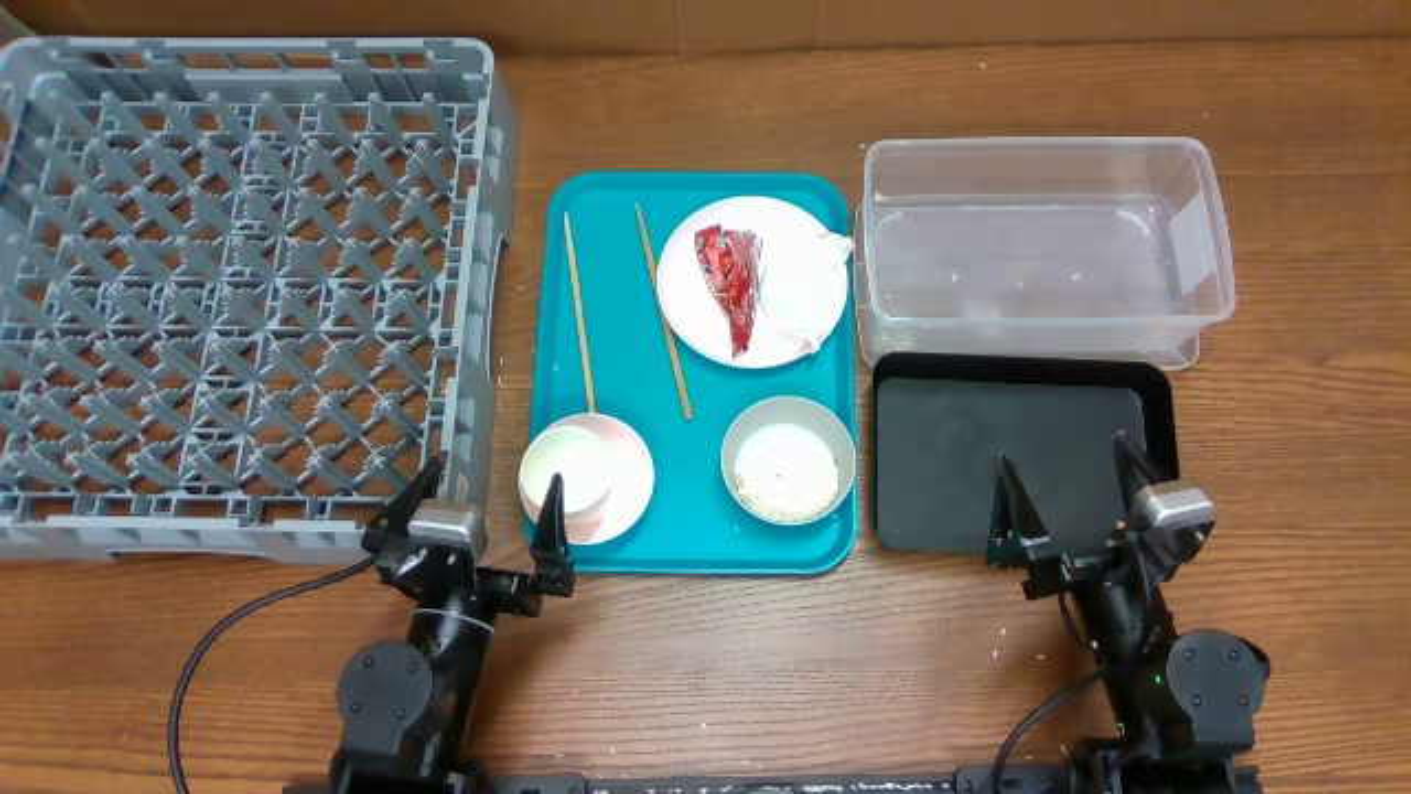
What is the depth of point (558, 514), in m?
0.749
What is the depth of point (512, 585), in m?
0.685
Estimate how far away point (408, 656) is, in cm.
60.1
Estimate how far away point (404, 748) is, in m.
0.586
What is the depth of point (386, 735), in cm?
58.0
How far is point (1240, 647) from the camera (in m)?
0.591
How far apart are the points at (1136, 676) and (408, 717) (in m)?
0.446
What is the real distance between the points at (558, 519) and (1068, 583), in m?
0.364
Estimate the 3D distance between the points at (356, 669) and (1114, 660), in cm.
49.2
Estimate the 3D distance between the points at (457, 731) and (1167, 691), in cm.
44.4
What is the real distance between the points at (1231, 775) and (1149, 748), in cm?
6.7
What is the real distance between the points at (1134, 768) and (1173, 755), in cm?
5.4
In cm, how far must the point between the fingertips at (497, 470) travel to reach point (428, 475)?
5.0
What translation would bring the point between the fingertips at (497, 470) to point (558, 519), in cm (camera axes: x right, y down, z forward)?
4.9, 3.5, -1.4
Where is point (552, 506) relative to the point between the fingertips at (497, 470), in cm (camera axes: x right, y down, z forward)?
4.7, 2.3, -3.6
